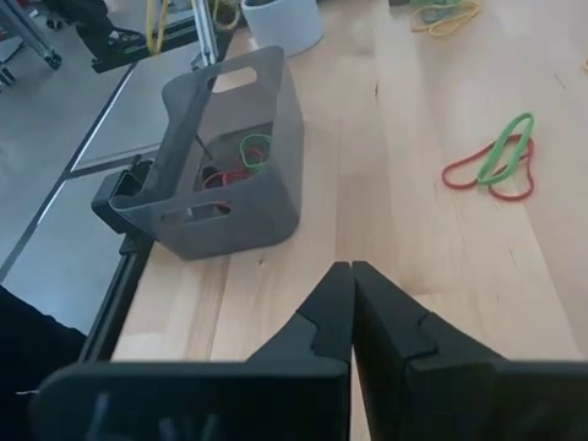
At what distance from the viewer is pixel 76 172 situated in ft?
8.374

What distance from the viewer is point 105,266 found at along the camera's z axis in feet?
5.979

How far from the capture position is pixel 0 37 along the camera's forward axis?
3.646 meters

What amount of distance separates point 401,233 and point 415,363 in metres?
0.246

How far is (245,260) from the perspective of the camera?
33.7 centimetres

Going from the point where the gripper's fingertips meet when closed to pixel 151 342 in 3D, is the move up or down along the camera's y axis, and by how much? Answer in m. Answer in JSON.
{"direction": "down", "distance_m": 0.078}

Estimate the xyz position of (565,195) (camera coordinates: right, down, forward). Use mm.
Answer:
(191, -18, 269)

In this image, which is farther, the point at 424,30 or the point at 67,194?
the point at 67,194

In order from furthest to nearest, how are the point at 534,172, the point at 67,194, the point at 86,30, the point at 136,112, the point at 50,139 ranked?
the point at 50,139 → the point at 136,112 → the point at 67,194 → the point at 86,30 → the point at 534,172

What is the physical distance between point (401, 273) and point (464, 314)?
0.050 meters

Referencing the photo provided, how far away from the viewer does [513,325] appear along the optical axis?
22.7 centimetres

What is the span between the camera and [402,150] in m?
0.355

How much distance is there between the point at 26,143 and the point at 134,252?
11.341 ft

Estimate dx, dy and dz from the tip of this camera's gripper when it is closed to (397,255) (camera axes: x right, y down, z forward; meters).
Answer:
(0.060, 0.007, 0.178)

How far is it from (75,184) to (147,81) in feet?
3.640

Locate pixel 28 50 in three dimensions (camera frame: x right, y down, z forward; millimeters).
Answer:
(-3248, -2082, 4981)

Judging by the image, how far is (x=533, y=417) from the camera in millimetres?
34

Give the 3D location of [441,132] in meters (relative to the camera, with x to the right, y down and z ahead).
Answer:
(0.133, -0.079, 0.351)

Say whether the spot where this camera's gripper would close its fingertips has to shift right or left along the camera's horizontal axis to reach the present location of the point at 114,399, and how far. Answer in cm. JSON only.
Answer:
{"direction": "left", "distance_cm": 3.1}

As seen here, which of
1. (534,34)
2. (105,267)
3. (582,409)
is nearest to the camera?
(582,409)

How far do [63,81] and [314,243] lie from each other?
14.383ft

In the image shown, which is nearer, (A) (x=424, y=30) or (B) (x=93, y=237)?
(A) (x=424, y=30)

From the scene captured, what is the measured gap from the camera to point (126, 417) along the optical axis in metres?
0.035

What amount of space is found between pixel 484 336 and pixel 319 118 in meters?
0.284

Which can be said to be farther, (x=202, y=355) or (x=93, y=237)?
(x=93, y=237)

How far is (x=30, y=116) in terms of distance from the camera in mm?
3548

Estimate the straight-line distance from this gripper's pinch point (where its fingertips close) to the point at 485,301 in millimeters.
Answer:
171
